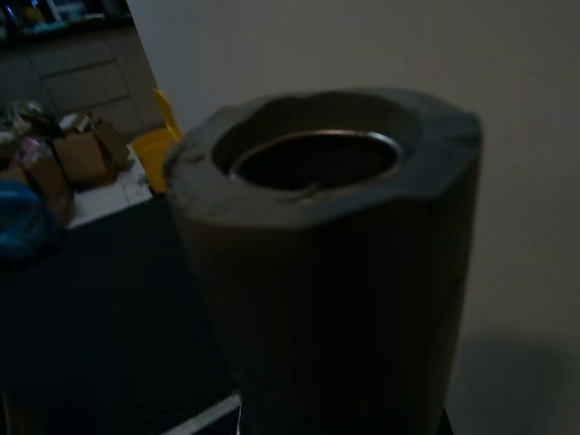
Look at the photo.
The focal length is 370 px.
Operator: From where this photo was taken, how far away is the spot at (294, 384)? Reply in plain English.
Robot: Seen from the camera, the spot at (294, 384) lies at a depth of 7.3 cm.
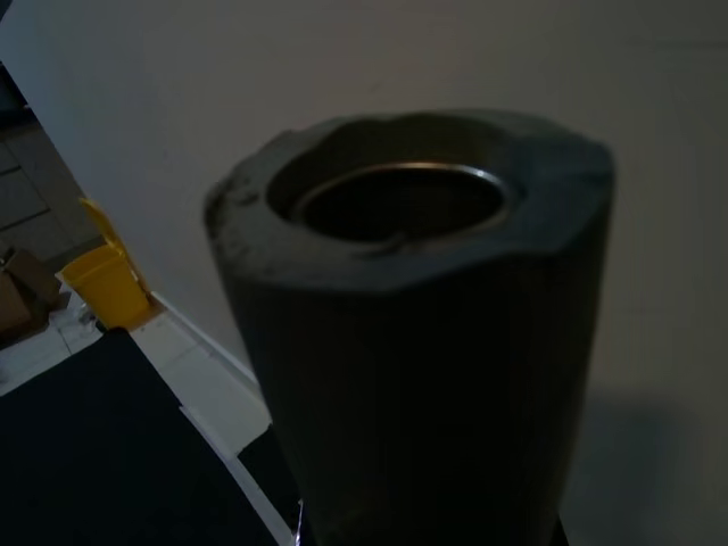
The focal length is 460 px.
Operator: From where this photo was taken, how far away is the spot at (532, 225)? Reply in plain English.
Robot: Seen from the camera, the spot at (532, 225) lies at a depth of 10.2 cm.
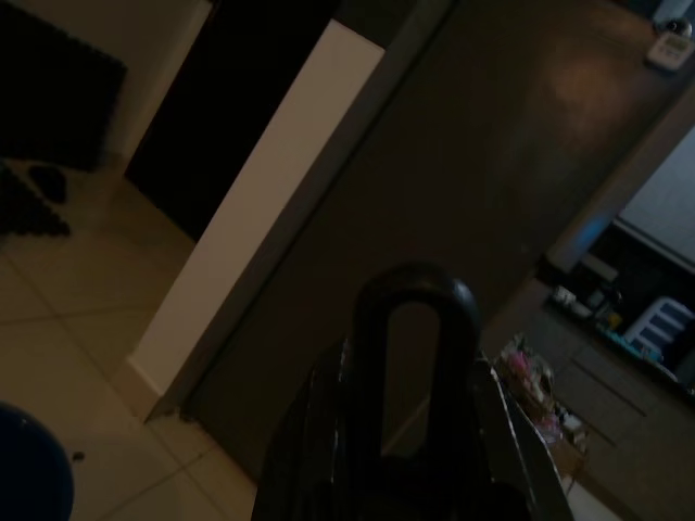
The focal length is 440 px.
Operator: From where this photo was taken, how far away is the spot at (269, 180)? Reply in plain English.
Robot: Seen from the camera, the spot at (269, 180) lies at a depth of 94.3 cm.
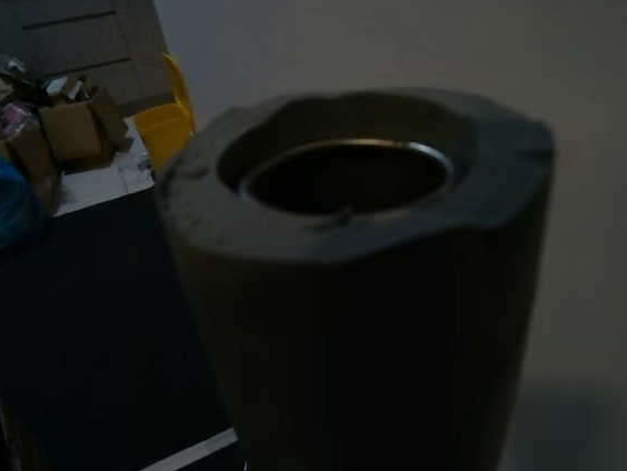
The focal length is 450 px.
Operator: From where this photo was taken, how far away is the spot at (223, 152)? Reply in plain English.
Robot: Seen from the camera, the spot at (223, 152) lies at a depth of 7.9 cm.
